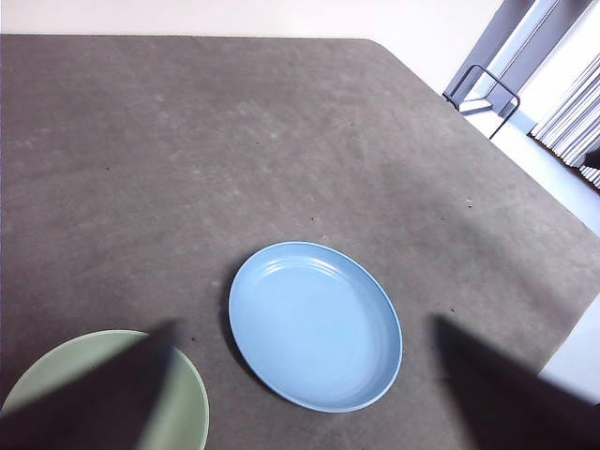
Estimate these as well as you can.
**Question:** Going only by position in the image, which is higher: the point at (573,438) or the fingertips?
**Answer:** In the image, the fingertips appear higher than the point at (573,438).

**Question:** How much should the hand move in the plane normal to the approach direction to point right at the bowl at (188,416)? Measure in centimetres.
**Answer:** The in-plane displacement from the gripper axis to the bowl at (188,416) amounts to 9.6 cm left and 19.2 cm down.

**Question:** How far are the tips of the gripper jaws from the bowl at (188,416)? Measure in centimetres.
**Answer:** It's 26.9 cm.

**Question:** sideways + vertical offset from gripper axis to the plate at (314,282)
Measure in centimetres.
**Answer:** Move the gripper 0.8 cm right and 17.3 cm down.

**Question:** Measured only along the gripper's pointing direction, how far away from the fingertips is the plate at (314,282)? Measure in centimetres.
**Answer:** About 35.1 cm along the axis.

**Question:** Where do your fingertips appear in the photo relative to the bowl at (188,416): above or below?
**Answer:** In the photo, the fingertips are above the bowl at (188,416).

